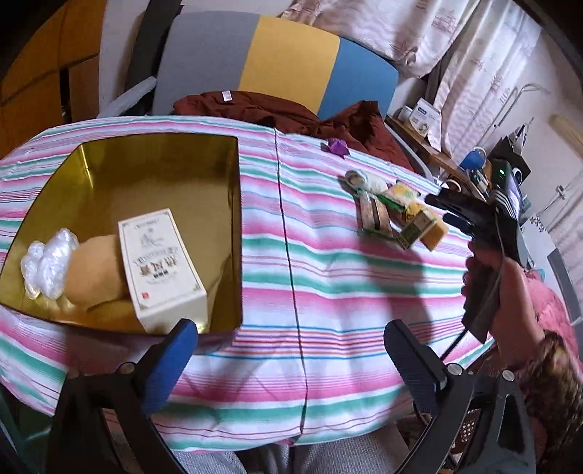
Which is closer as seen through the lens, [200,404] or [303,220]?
[200,404]

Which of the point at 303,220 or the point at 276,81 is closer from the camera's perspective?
the point at 303,220

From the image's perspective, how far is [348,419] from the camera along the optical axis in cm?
17.1

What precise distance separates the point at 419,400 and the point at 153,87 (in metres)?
1.13

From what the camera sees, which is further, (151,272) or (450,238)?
(450,238)

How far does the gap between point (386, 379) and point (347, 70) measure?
1135 millimetres

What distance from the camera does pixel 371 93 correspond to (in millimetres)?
840

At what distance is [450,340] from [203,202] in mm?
410

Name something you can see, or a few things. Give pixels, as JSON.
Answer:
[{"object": "gold tin box", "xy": [233, 204]}]

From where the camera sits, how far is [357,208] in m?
0.36

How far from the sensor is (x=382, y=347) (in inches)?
8.72

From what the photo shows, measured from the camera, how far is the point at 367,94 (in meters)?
0.84

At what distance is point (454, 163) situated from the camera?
118.8cm

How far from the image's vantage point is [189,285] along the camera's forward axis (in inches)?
5.48

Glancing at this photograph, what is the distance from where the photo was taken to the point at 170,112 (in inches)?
28.97

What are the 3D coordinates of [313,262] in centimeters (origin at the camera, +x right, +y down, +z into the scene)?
(2.8, 0.9, 26.4)

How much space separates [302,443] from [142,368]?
18.6 cm

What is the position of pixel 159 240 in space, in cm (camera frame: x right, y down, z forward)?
(-10.2, -1.1, 15.4)
